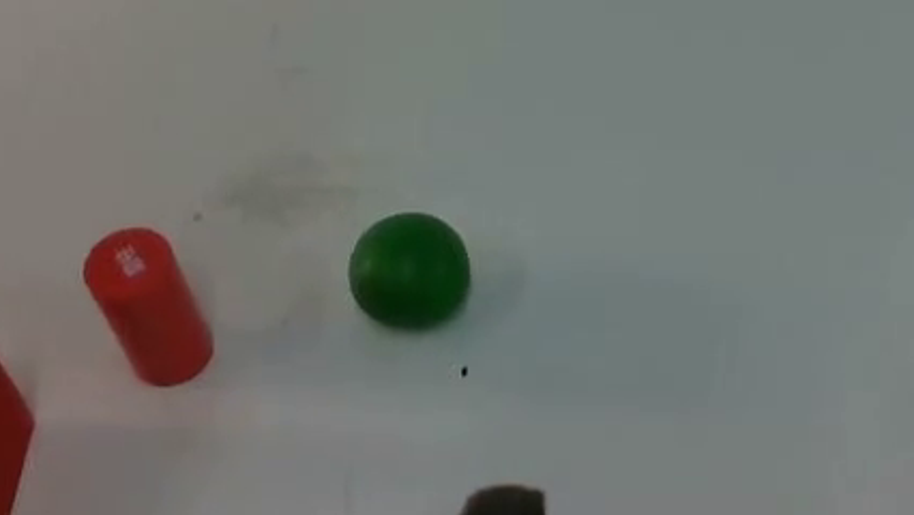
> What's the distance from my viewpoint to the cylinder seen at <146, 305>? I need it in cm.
The depth is 43.3 centimeters.
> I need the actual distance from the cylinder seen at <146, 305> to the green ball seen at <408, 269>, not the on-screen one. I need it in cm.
Approximately 8.8 centimeters.
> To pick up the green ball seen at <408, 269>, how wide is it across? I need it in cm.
My estimate is 4.4 centimeters.
